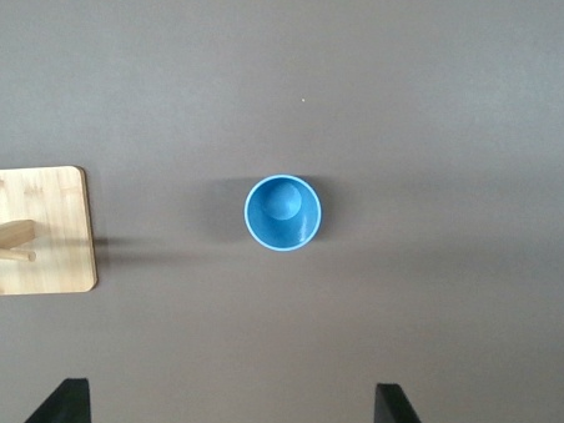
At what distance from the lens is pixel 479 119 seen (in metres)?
0.591

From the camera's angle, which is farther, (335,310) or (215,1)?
(335,310)

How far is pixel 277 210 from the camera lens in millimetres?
596

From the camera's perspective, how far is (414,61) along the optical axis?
580 millimetres

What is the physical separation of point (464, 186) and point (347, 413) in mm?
334

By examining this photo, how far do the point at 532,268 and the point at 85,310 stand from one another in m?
0.575

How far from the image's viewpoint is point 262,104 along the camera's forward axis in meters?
0.583

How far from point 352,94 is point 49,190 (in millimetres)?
386

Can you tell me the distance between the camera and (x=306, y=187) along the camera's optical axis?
1.718 ft

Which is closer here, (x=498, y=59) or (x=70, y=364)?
(x=498, y=59)

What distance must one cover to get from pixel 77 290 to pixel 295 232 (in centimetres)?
29.0

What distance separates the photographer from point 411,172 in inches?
23.56

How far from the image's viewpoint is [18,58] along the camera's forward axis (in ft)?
1.867

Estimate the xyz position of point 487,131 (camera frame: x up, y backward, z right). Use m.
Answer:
(0.096, -0.593, 0.247)

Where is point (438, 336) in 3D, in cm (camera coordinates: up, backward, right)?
(-16.2, -62.9, 20.3)

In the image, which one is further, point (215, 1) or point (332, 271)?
point (332, 271)

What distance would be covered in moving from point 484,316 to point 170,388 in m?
0.423

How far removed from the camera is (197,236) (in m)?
0.605

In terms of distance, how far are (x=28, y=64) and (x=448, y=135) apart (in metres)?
0.512

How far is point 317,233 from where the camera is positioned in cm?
60.7

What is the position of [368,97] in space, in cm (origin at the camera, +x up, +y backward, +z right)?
(13.5, -58.4, 10.3)
